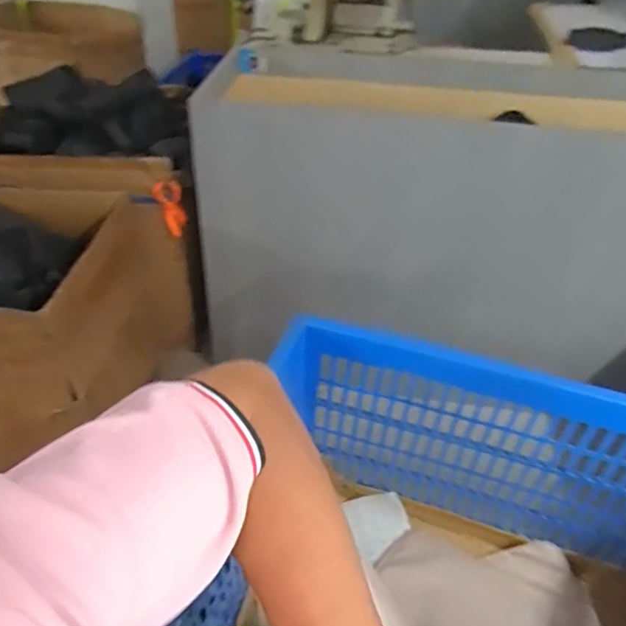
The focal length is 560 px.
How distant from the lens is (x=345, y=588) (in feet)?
0.884

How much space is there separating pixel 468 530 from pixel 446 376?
40.8cm

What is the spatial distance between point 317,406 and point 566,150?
2.399ft

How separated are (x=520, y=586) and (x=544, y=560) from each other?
0.077 m

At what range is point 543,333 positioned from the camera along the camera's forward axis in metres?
1.345

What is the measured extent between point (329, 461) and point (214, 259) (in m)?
0.577

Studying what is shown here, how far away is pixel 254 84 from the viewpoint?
1358 millimetres

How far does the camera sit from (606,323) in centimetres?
130.4

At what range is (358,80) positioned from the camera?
1.406 metres

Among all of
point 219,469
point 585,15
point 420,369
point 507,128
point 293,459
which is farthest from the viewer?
point 585,15

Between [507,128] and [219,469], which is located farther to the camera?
[507,128]

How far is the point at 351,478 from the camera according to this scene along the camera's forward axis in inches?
47.06

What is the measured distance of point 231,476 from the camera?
27.5 cm

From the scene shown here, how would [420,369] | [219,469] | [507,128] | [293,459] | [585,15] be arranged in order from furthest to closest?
1. [585,15]
2. [507,128]
3. [420,369]
4. [293,459]
5. [219,469]

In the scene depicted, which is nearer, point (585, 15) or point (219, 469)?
point (219, 469)

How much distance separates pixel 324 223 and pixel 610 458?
2.549ft

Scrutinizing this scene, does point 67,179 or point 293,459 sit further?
point 67,179

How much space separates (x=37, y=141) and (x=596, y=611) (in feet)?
5.061

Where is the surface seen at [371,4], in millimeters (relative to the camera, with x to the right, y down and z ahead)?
(149, -798, 1536)

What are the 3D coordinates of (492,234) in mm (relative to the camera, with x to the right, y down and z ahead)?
(408, -172, 1304)

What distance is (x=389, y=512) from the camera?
117.4 cm

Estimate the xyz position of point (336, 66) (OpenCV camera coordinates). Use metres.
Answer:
(0.055, -0.597, 1.423)

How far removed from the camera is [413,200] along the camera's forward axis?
1.317 meters
